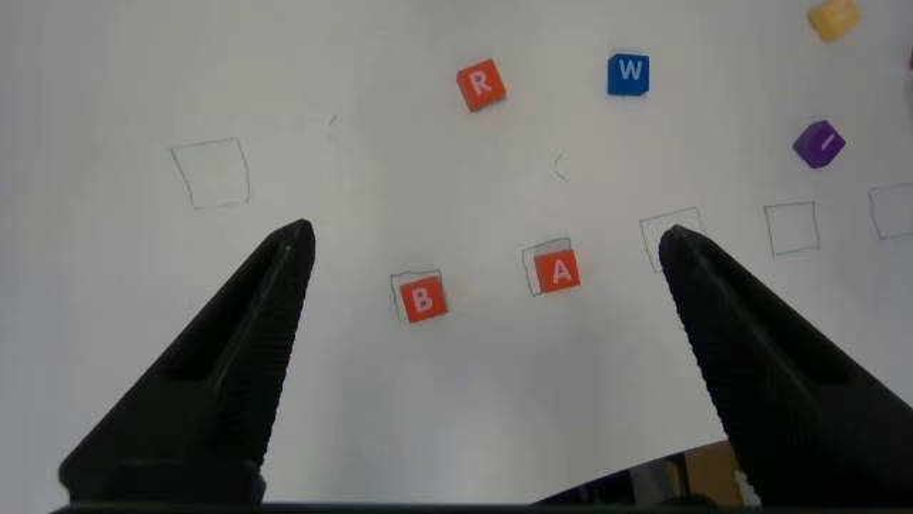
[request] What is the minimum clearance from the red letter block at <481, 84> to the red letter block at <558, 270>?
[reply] Roughly 126 mm
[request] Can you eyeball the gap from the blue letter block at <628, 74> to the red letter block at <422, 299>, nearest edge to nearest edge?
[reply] Roughly 212 mm
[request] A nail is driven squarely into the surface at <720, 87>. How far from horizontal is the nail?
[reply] Roughly 90°
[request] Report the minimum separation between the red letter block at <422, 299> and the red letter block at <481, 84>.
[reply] Roughly 137 mm
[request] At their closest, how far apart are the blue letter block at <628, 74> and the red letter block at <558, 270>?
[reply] Roughly 137 mm
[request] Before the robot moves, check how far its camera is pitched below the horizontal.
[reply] Roughly 81°
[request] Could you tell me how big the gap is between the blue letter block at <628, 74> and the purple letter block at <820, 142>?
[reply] Roughly 153 mm
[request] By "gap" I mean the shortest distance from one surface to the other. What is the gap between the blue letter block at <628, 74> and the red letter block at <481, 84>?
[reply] Roughly 91 mm
